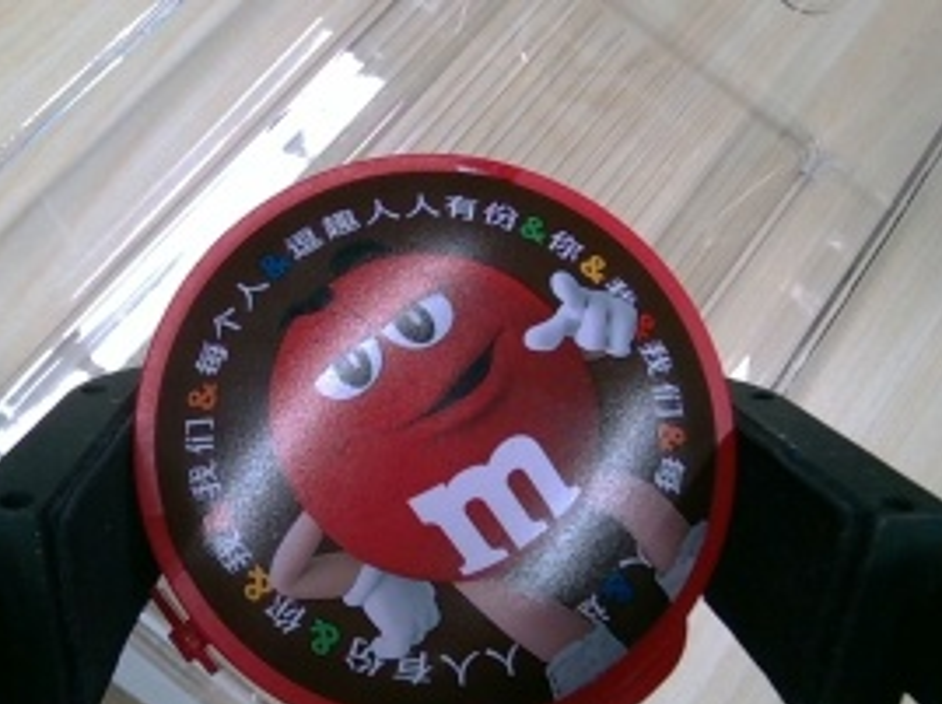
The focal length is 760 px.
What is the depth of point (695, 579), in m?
0.08
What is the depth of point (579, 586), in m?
0.07
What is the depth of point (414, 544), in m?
0.07
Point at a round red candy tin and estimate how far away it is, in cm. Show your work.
Location: (435, 425)
Edges: (138, 448), (730, 448)
Span in pixels = 730 − 138 = 592 px
True span ≈ 6.2 cm
Depth = focal length × true span / span in pixels = 760 × 6.2 / 592 = 8.0 cm
